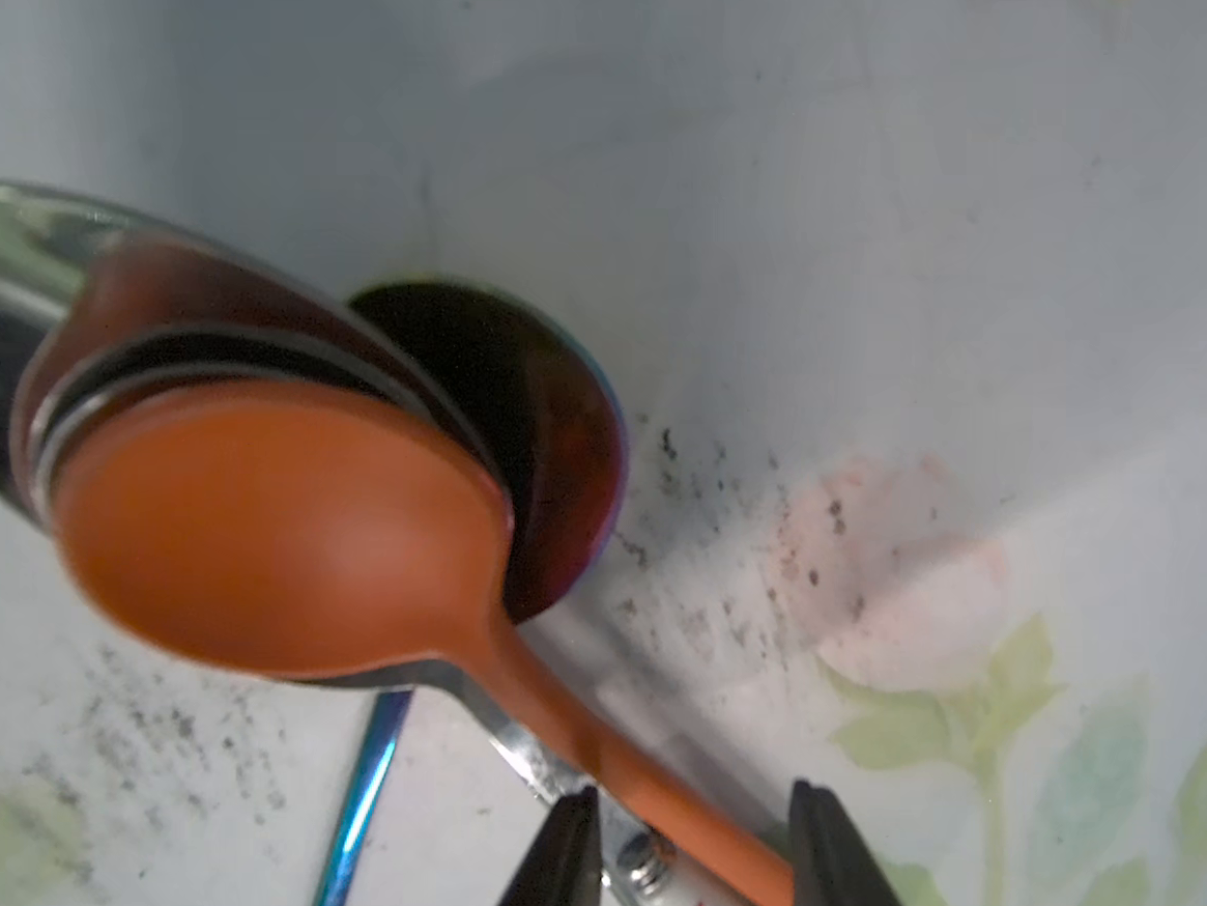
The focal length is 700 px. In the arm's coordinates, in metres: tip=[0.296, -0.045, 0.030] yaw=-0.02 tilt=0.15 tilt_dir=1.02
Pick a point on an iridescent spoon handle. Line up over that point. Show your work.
Iridescent spoon handle: at (389, 712)
Going straight down, the gripper lands at: (666, 710)
Error right in the image: about -0.043 m
Error up in the image: about 0.003 m
Image right, in the arm's axes = (cos(yaw), sin(yaw)) = (cos(-0.02), sin(-0.02)) = (1.000, -0.020)
Image up, in the arm's axes = (-sin(yaw), cos(yaw)) = (0.020, 1.000)
Move = error right * image right + error up * image up = -0.043 * (1.000, -0.020) + 0.003 * (0.020, 1.000) = (-0.043, 0.004) m
New position = tip + move = (0.296, -0.045) + (-0.043, 0.004) = (0.253, -0.041) m
Length of the move = sqrt((-0.043)^2 + 0.004^2) = 0.043 m
Lined up already (within 0.02 m)? 0.043 >= 0.02, so no
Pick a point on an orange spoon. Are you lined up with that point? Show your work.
Orange spoon: at (291, 500)
Going straight down, the gripper lands at: (666, 710)
Error right in the image: about -0.040 m
Error up in the image: about 0.048 m
Image right, in the arm's axes = (cos(yaw), sin(yaw)) = (cos(-0.02), sin(-0.02)) = (1.000, -0.020)
Image up, in the arm's axes = (-sin(yaw), cos(yaw)) = (0.020, 1.000)
Move = error right * image right + error up * image up = -0.040 * (1.000, -0.020) + 0.048 * (0.020, 1.000) = (-0.039, 0.049) m
New position = tip + move = (0.296, -0.045) + (-0.039, 0.049) = (0.257, 0.004) m
Length of the move = sqrt((-0.039)^2 + 0.049^2) = 0.063 m
Lined up (within 0.02 m)? 0.063 >= 0.02, so no
